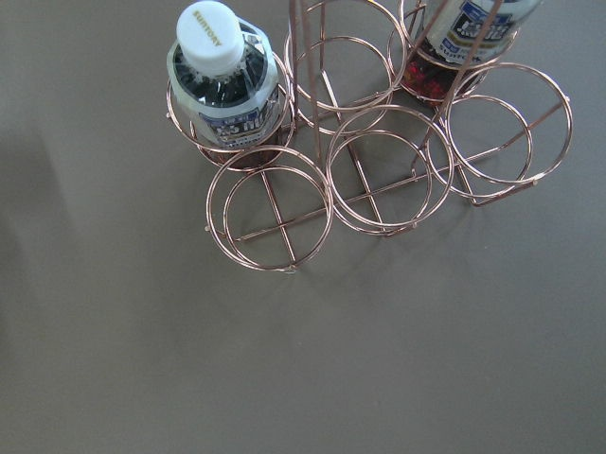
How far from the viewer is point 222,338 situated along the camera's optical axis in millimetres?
406

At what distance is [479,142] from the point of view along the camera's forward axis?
41.9 cm

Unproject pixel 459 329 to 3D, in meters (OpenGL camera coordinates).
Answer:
(0.142, -0.091, -0.400)

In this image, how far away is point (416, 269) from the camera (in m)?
0.408

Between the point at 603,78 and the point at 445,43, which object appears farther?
the point at 603,78

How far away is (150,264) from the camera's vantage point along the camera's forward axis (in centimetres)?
41.6

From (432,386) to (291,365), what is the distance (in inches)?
5.04

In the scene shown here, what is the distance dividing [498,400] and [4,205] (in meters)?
0.498

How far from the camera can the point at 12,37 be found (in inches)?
17.53

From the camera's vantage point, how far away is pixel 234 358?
0.403m

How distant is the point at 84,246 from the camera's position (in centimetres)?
41.9

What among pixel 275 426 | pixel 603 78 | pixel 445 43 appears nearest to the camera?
pixel 445 43

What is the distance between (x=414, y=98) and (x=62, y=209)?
1.164 ft

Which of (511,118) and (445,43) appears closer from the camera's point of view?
(445,43)

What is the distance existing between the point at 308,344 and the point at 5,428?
0.290m

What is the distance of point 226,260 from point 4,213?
223 millimetres

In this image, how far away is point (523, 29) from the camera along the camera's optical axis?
43.0 centimetres

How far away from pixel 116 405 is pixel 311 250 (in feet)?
0.745

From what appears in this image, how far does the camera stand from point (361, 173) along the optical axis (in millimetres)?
416

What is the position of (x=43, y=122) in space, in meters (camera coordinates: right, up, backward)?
(-0.257, 0.106, -0.434)

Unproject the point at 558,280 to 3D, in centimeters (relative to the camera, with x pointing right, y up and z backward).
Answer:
(23.3, -4.7, -40.3)

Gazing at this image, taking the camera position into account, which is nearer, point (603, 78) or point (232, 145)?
point (232, 145)

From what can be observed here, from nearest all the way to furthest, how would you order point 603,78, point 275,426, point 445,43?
point 445,43 < point 275,426 < point 603,78
